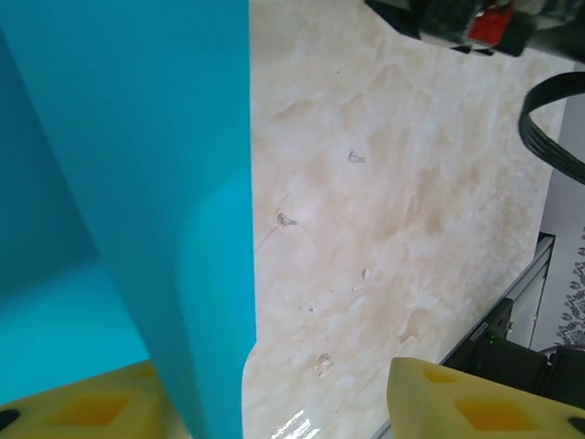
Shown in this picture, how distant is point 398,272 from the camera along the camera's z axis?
0.26 m

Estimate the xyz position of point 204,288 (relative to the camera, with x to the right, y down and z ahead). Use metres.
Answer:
(-0.033, 0.026, 0.148)

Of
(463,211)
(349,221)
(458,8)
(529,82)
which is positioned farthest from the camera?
(529,82)

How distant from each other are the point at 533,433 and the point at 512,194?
41.0 centimetres

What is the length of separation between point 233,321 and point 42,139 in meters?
0.10

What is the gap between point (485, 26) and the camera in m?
0.07

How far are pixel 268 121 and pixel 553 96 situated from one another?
0.09 m

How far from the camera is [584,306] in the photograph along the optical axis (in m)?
0.67

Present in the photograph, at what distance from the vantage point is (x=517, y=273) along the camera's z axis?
1.710 feet

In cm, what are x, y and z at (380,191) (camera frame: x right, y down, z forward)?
(4.9, -1.6, 22.4)

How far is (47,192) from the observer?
0.337 ft

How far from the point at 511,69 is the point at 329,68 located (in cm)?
23.6

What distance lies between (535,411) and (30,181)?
0.12 metres

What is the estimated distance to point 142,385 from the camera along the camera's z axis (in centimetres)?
7.3

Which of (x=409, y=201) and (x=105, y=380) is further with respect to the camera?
(x=409, y=201)

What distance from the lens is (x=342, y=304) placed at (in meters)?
0.22

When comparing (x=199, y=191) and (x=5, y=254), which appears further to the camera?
(x=199, y=191)

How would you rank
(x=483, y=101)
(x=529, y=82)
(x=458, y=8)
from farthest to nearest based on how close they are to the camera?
(x=529, y=82)
(x=483, y=101)
(x=458, y=8)

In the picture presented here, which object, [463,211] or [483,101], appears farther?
[463,211]

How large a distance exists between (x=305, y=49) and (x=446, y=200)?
180mm

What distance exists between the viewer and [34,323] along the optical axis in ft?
0.35

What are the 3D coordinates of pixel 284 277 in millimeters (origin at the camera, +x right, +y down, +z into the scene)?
(-4, 26, 181)

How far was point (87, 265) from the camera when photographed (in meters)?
0.11
